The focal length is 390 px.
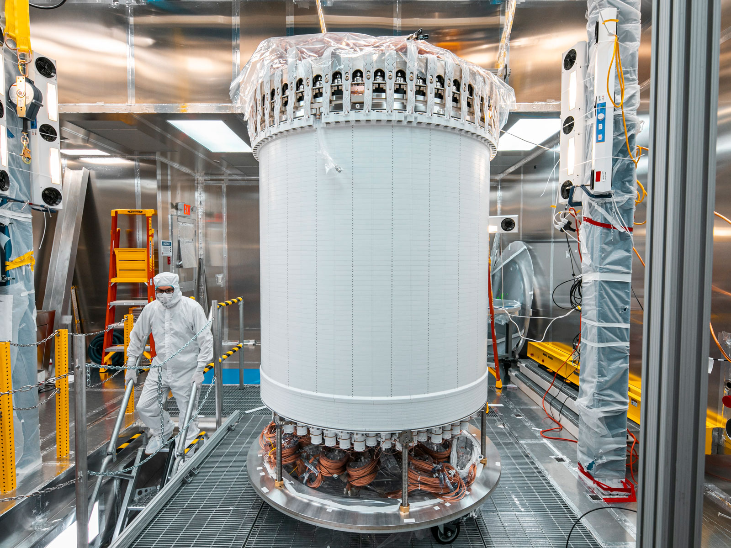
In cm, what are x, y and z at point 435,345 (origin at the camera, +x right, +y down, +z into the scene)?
(46, 48, 255)

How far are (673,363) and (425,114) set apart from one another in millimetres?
1825

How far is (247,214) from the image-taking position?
842cm

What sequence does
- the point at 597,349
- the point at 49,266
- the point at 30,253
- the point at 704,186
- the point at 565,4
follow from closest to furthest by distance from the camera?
1. the point at 704,186
2. the point at 597,349
3. the point at 30,253
4. the point at 565,4
5. the point at 49,266

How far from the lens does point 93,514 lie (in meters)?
4.36

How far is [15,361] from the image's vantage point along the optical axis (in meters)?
3.87

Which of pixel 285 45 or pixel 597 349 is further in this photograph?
pixel 597 349

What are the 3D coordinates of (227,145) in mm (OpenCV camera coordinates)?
(-2374, -2209, 6641)

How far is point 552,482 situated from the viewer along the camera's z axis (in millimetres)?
3291

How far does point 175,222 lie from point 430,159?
590 centimetres

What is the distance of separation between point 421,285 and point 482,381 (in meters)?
1.01

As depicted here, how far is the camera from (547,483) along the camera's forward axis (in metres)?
3.30

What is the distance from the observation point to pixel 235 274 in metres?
8.46

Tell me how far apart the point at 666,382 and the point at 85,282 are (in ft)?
29.5

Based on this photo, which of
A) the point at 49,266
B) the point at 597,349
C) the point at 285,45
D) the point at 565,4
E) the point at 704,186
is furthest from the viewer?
the point at 49,266

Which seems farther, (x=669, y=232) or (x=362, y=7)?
(x=362, y=7)

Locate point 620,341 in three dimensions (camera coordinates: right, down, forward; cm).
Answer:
(221, 58, 334)

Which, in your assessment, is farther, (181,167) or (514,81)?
(181,167)

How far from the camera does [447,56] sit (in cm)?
247

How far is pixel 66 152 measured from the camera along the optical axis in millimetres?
7254

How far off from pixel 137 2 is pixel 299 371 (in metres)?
5.66

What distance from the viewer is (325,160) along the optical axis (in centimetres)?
243

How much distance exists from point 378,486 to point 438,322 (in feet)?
4.31
